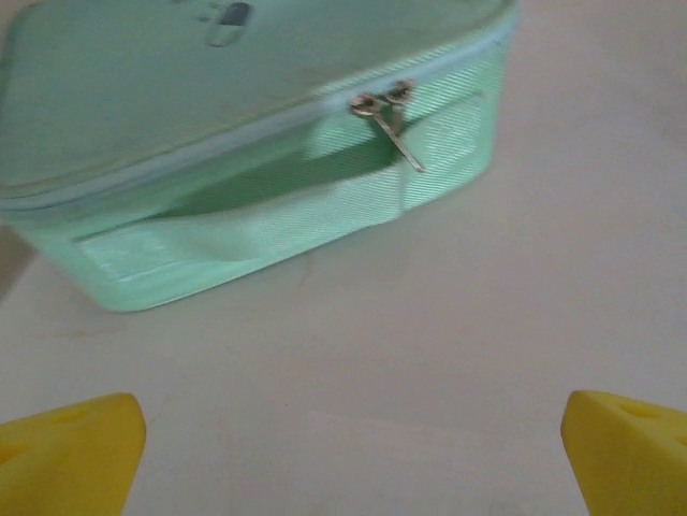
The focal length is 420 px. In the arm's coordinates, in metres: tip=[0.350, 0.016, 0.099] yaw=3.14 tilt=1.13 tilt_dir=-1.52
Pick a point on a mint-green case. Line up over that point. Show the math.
Mint-green case: at (187, 147)
Where the gripper would land: (381, 489)
Offset right in the image ≈ -0.060 m
Offset up in the image ≈ 0.101 m
Image right, in the arm's axes = (cos(yaw), sin(yaw)) = (cos(3.14), sin(3.14)) = (-1.000, 0.002)
Image up, in the arm's axes = (-sin(yaw), cos(yaw)) = (-0.002, -1.000)
Move = offset right × image right + offset up × image up = -0.060 × (-1.000, 0.002) + 0.101 × (-0.002, -1.000) = (0.060, -0.101) m
Goal = tip + move = (0.350, 0.016) + (0.060, -0.101) = (0.410, -0.085) m
Distance to move = √(0.060² + (-0.101)²) = 0.117 m
Already lined up (within 0.02 m)? 0.117 ≥ 0.02, so no
